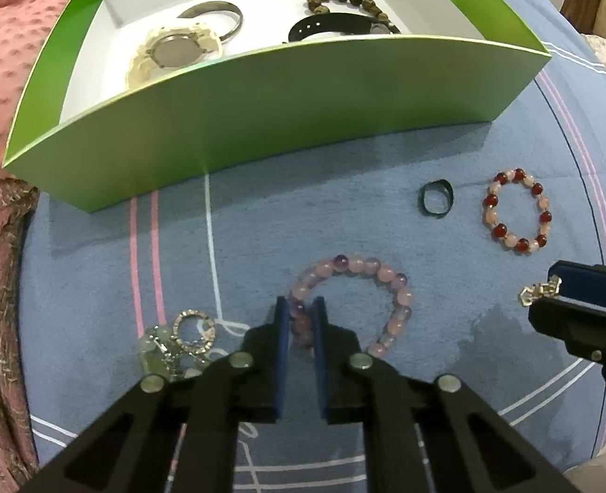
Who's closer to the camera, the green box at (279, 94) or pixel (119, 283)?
the green box at (279, 94)
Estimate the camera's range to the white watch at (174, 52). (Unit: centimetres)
around 13.6 centimetres
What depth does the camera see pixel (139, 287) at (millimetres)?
around 133 millimetres
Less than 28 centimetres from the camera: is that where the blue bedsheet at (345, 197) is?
yes
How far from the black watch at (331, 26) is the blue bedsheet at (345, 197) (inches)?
around 4.9 inches
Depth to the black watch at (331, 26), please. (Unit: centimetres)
around 15.3 centimetres
